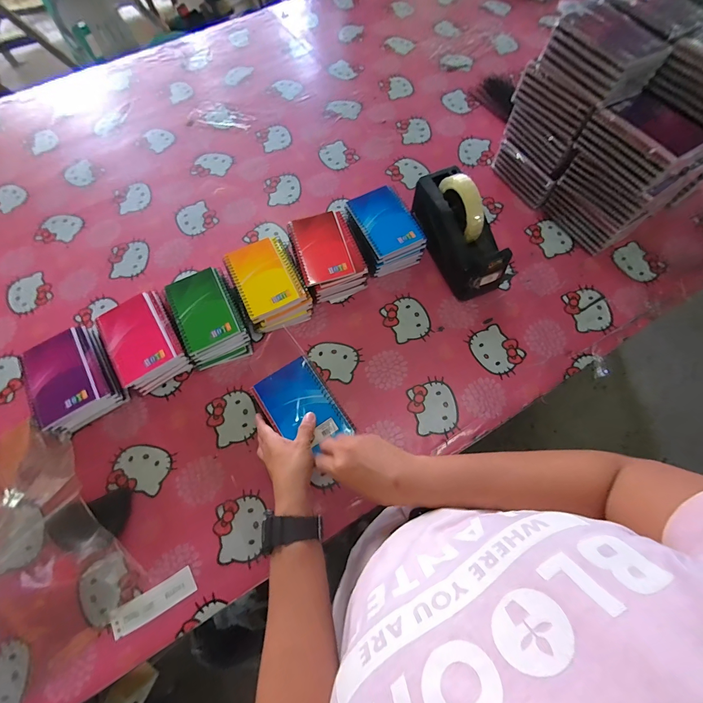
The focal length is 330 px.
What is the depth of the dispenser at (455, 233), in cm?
54.6
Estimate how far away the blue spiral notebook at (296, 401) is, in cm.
45.2
